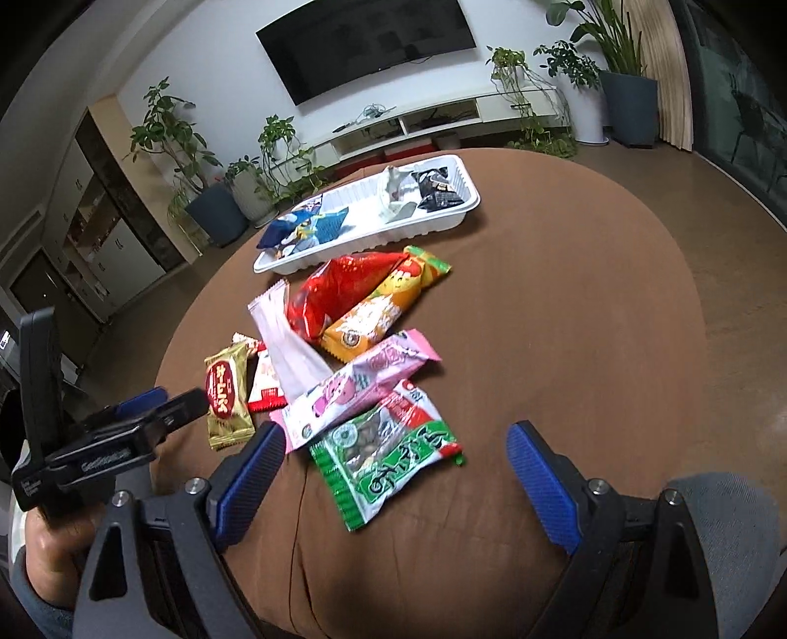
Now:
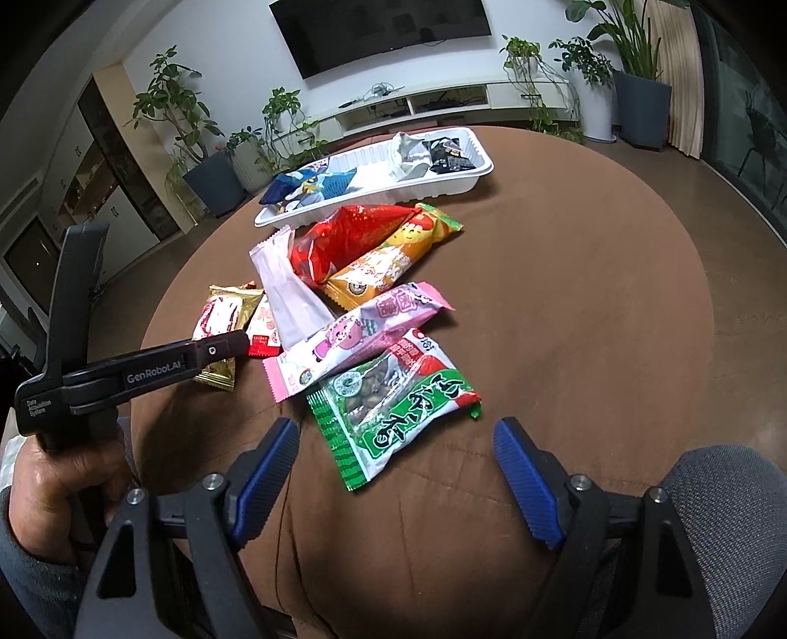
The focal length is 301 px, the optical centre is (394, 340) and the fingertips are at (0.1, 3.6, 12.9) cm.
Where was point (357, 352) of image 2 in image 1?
[351, 406]
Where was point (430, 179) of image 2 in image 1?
[418, 219]
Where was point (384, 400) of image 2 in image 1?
[379, 449]
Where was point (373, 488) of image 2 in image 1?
[370, 528]
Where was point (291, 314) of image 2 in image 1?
[291, 368]
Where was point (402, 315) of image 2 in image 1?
[392, 368]
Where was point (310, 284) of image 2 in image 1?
[307, 339]
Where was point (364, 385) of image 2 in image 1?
[360, 436]
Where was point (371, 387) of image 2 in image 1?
[366, 438]
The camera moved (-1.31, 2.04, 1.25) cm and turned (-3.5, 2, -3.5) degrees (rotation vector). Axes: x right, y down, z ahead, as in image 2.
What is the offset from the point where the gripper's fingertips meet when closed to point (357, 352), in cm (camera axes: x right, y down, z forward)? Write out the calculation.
Same point in image 1: (351, 406)
Lens distortion: small
Without the rotation = (351, 406) rotated by (3.5, -2, 3.5) degrees = (337, 384)
Parallax in y = 384 - 352 = 32 px
Pixels from centre = 384 - 340 = 44 px
Depth = (focal length * move down - pixels from centre * move ahead) / parallax = (301 * 2.04 - 44 * 1.25) / 32 = (614.04 - 55) / 32 = 559.04 / 32 = 17.5 cm
Right of the camera = (x - centre x) * depth / focal length = (357 - 394) * 17.5 / 301 = -2.2 cm
Down from the camera = (y - centre y) * depth / focal length = (352 - 340) * 17.5 / 301 = 0.7 cm
Offset = (right, down, depth) - fingertips = (-2.2, 0.7, 17.5) - (0.1, 3.6, 12.9) = (-2.3, -2.9, 4.6) cm
Would the fingertips close on that exact spot? no
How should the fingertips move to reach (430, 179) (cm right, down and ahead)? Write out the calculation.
Same point in image 1: (418, 219)
Lens distortion: too large to triangulate
Depth ≈ 26.1 cm
Right of the camera ≈ 3.5 cm
Down from the camera ≈ -15.7 cm
Offset = (right, down, depth) - fingertips = (3.5, -15.7, 26.1) - (0.1, 3.6, 12.9) = (3.4, -19.3, 13.2) cm
Would the fingertips close on that exact spot? no
